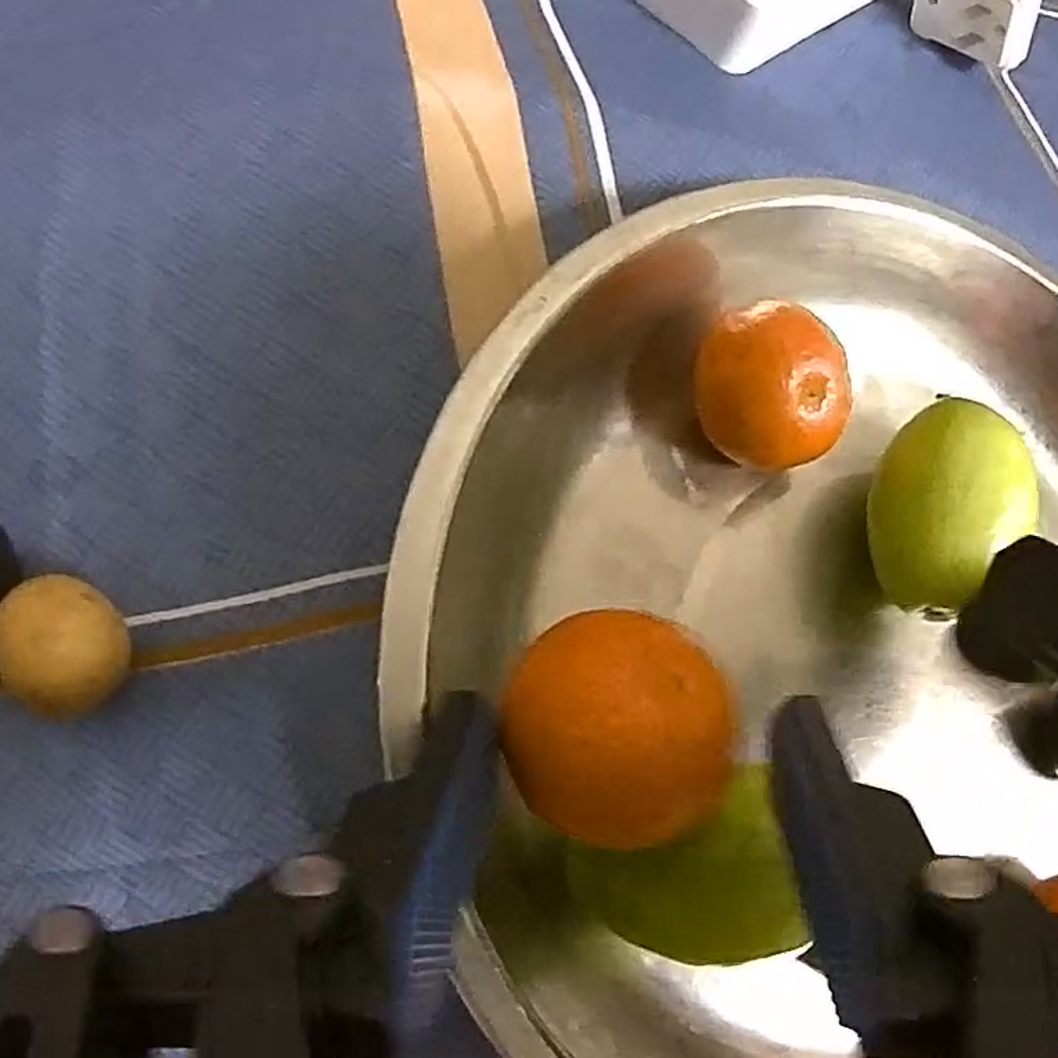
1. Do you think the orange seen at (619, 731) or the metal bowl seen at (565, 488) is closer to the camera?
The orange
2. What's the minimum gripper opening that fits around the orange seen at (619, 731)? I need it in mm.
33 mm
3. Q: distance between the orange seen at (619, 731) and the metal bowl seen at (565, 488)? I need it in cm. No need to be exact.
7 cm
